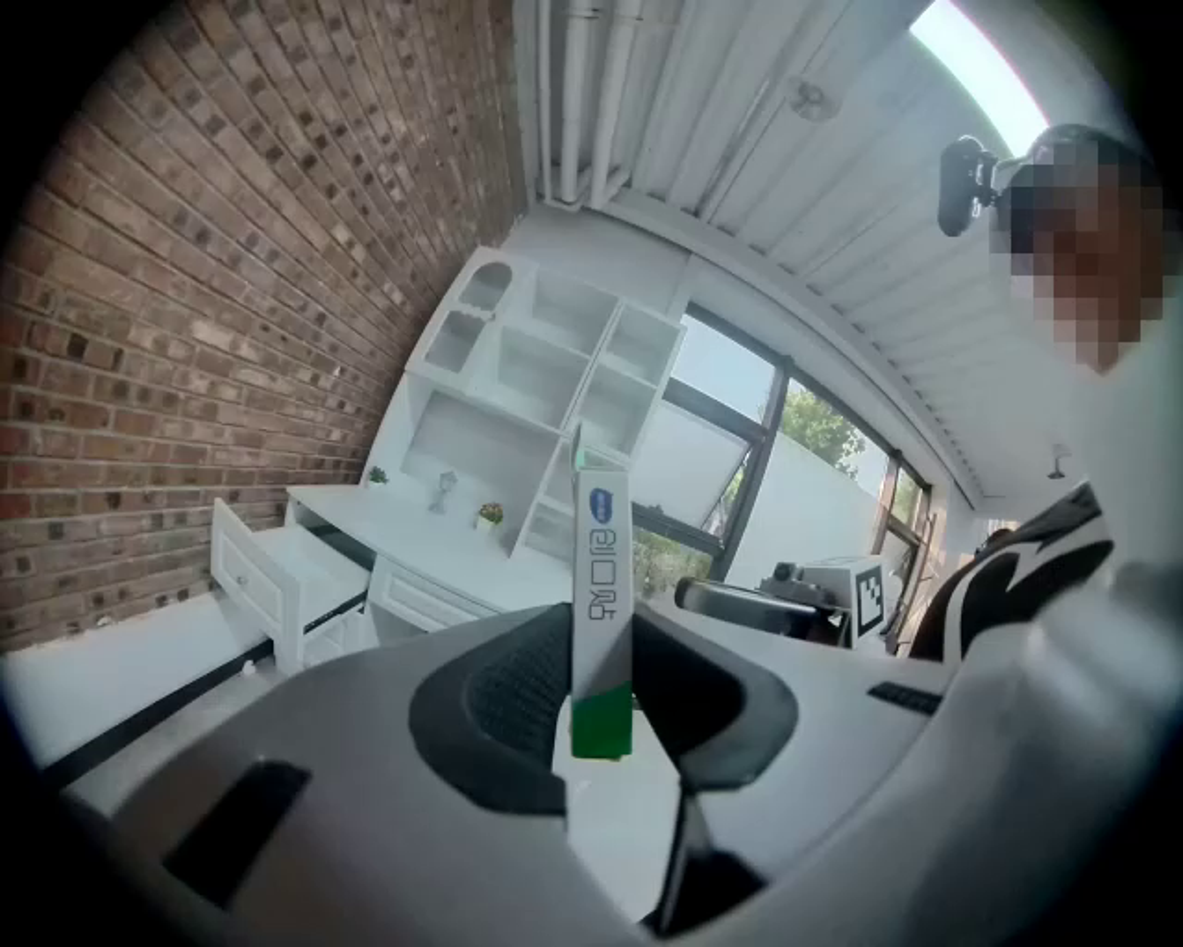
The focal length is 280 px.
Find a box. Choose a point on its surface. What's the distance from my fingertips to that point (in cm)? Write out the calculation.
Where the fingertips would meet: pixel (615, 599), depth ≈ 11.0 cm
Box: pixel (599, 585), depth ≈ 9.6 cm
Forward = object depth − fingertip depth = 9.6 − 11.0 = -1.4 cm
Right of the fingertips ≈ -0.7 cm
Down from the fingertips ≈ -1.2 cm
Straight-line distance = √(forward² + right² + down²) = √((-1.4)² + (-0.7)² + (-1.2)²) = 2.0 cm
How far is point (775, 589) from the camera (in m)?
0.225
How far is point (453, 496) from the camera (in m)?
1.207
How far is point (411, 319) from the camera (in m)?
0.994
